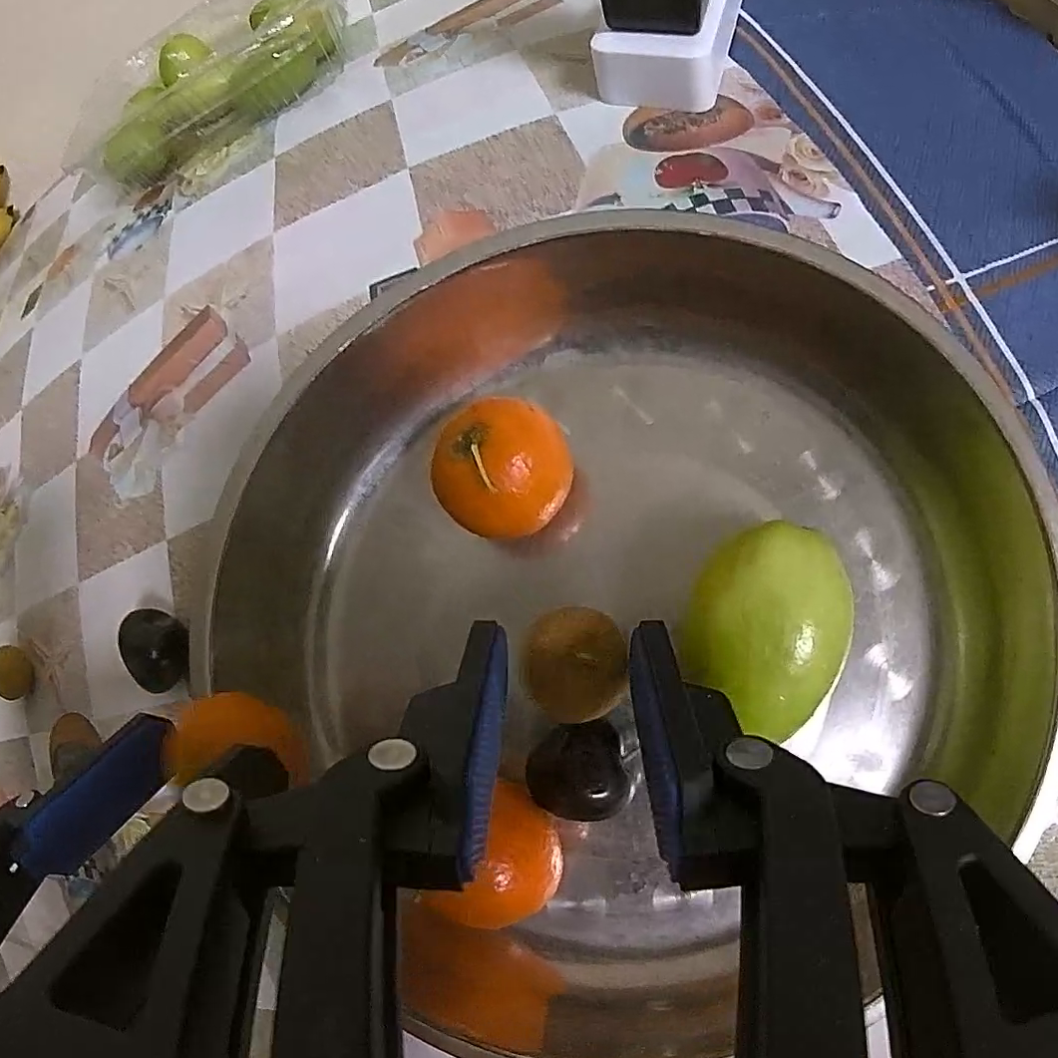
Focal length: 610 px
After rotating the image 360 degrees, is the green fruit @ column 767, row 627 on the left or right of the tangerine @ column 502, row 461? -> right
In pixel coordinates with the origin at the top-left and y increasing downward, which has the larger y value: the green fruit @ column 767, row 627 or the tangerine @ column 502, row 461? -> the green fruit
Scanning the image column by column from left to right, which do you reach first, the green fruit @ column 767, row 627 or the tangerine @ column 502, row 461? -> the tangerine
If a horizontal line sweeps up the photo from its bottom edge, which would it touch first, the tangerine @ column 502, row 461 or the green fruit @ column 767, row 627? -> the green fruit
